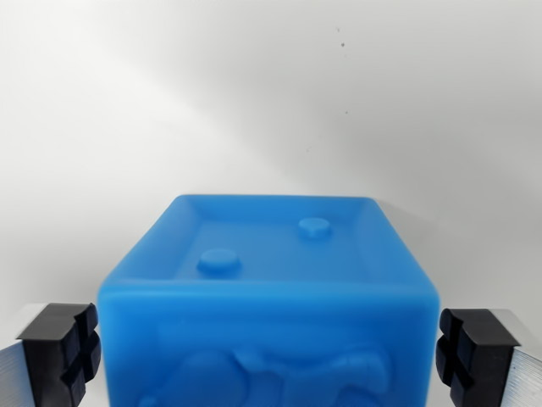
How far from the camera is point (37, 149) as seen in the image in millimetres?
116

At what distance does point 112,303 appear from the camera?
7.1 centimetres

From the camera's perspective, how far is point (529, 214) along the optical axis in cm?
11.9

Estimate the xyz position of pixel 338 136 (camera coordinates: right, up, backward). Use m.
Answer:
(0.016, 0.018, -0.114)

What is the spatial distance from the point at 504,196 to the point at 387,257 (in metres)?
0.053

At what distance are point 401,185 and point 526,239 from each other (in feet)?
0.127

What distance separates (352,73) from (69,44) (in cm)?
7.2

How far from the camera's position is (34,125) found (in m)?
0.114

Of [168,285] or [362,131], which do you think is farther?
[362,131]

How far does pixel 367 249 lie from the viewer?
0.089 metres

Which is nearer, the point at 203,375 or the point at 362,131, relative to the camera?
the point at 203,375

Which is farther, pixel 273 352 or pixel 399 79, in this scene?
pixel 399 79

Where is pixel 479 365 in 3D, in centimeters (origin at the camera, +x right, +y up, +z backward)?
(4.2, -3.3, -9.0)

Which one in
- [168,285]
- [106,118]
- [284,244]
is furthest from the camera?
[106,118]

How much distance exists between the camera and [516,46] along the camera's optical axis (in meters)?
0.107

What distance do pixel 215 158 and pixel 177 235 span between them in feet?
0.096

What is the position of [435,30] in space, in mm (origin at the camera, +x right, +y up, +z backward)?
(39, 43, -107)

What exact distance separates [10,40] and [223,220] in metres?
0.070

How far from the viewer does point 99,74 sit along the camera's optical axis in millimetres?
110

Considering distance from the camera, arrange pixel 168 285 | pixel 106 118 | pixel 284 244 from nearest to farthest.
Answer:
1. pixel 168 285
2. pixel 284 244
3. pixel 106 118

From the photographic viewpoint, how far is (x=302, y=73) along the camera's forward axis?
110 mm

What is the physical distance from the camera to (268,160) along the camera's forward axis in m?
0.116
